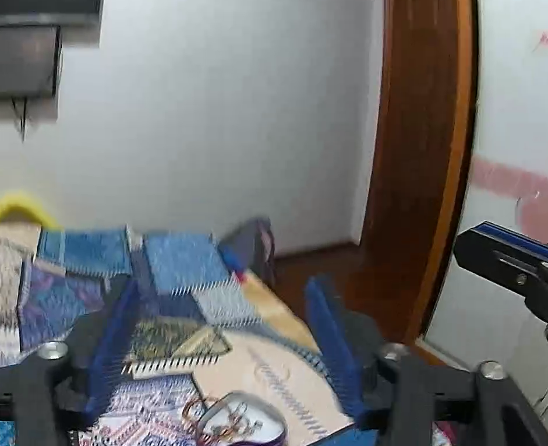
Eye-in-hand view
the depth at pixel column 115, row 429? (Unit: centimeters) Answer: 35.2 centimeters
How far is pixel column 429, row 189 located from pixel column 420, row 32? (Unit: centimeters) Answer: 92.9 centimeters
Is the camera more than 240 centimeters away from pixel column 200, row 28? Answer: no
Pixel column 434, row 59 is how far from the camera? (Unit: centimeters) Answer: 176.1 centimeters
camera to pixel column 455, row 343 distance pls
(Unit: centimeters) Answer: 124.8 centimeters
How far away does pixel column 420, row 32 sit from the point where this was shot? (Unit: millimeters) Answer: 1798 millimeters
